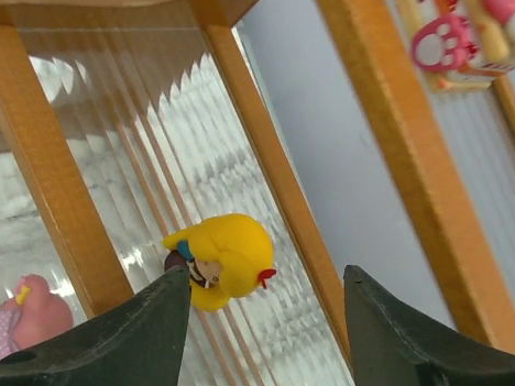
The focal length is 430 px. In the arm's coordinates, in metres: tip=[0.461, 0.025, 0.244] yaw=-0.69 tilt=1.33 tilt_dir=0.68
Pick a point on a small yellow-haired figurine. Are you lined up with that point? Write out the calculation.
Small yellow-haired figurine: at (226, 251)
Spot straight below the gripper: (265, 277)
Gap right in the picture ≈ -0.013 m
Gap up in the picture ≈ 0.008 m
Picture right, in the arm's axes = (cos(yaw), sin(yaw)) = (cos(-0.69), sin(-0.69)) = (0.771, -0.637)
Picture up, in the arm's axes = (-sin(yaw), cos(yaw)) = (0.637, 0.771)
Move = gap right × picture right + gap up × picture up = -0.013 × (0.771, -0.637) + 0.008 × (0.637, 0.771) = (-0.005, 0.014) m
New position = tip + move = (0.461, 0.025) + (-0.005, 0.014) = (0.456, 0.039) m
Distance to move = √((-0.005)² + 0.014²) = 0.015 m
Lined up (within 0.02 m)? 0.015 < 0.02, so yes
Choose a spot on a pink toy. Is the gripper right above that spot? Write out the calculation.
Pink toy: at (36, 316)
Spot straight below the gripper: (265, 277)
Gap right in the picture ≈ -0.044 m
Gap up in the picture ≈ 0.004 m
Picture right, in the arm's axes = (cos(yaw), sin(yaw)) = (cos(-0.69), sin(-0.69)) = (0.771, -0.637)
Picture up, in the arm's axes = (-sin(yaw), cos(yaw)) = (0.637, 0.771)
Move = gap right × picture right + gap up × picture up = -0.044 × (0.771, -0.637) + 0.004 × (0.637, 0.771) = (-0.031, 0.031) m
New position = tip + move = (0.461, 0.025) + (-0.031, 0.031) = (0.430, 0.056) m
Distance to move = √((-0.031)² + 0.031²) = 0.044 m
Lined up (within 0.02 m)? 0.044 ≥ 0.02, so no
